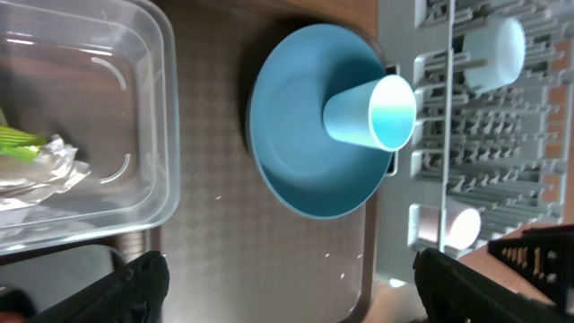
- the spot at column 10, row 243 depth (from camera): 13.8 cm
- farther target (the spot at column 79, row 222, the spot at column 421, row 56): the spot at column 421, row 56
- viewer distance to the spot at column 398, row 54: 38.3 cm
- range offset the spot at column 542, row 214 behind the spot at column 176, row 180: 43.7 cm
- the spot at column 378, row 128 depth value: 33.4 cm
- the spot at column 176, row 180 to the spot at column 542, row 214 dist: 75.7 cm
